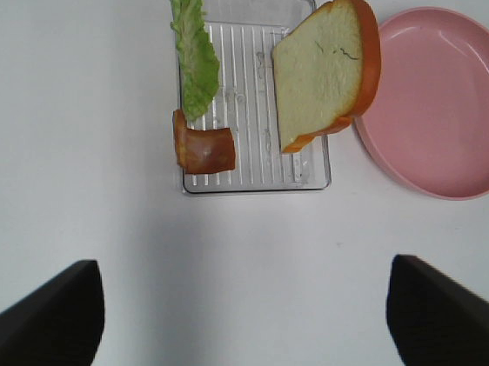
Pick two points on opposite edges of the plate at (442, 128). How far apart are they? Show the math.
Physical size ≈ 20.3 cm
Edges: (426, 193), (469, 18)
Apparent size = √((469 − 426)² + (193 − 18)²) = 180 px
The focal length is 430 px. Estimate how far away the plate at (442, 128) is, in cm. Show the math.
Depth = focal length × physical size / apparent size = 430 × 20.3 / 180 = 48.5 cm
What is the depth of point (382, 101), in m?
0.460
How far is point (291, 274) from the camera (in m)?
0.408
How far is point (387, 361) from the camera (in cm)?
41.8
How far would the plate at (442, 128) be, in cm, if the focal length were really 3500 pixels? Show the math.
Depth = focal length × physical size / apparent size = 3500 × 20.3 / 180 = 394.7 cm
